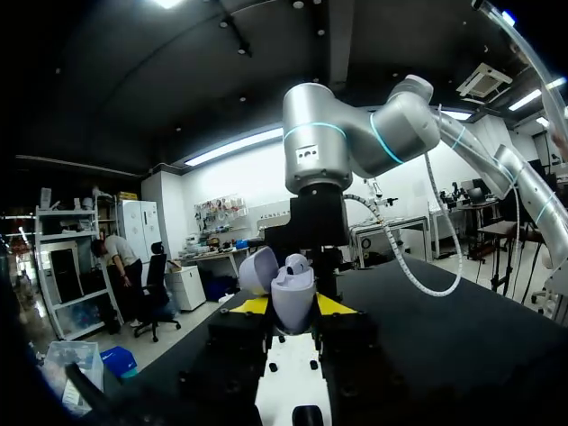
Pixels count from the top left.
Which object has the greater depth, point (277, 162) or the earbud case at (292, 298)?
Answer: Point (277, 162) lies farther out.
which one is more distant point (387, 140) or point (215, 188)
Answer: Point (215, 188) is the farther one.
Depth estimate for point (265, 117), please.
Answer: It's roughly 3.09m from the lens.
